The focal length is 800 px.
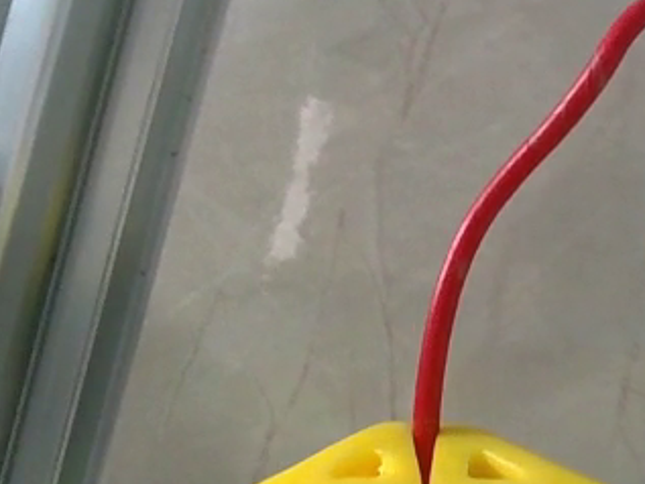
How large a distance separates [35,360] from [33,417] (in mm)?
10

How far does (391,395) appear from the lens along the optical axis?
4.77 inches

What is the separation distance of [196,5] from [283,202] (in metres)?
0.036

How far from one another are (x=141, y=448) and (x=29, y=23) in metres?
0.074

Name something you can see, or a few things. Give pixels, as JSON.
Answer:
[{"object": "red cable", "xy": [595, 78]}]

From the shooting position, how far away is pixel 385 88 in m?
0.121

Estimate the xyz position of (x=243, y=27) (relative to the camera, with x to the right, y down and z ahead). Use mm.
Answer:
(-13, -34, 128)

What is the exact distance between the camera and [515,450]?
0.276 ft

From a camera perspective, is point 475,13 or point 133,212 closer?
point 475,13

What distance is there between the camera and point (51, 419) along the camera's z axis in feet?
0.502

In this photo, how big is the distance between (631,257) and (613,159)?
0.014 meters

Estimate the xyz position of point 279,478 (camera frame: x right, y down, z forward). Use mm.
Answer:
(-4, 23, 81)

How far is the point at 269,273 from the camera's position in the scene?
127mm

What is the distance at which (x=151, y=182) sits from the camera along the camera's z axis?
136 millimetres

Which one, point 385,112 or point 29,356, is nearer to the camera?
point 385,112

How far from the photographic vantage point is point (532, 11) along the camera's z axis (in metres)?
0.114

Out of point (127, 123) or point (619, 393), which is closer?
point (619, 393)

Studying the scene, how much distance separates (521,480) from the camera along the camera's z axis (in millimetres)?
78
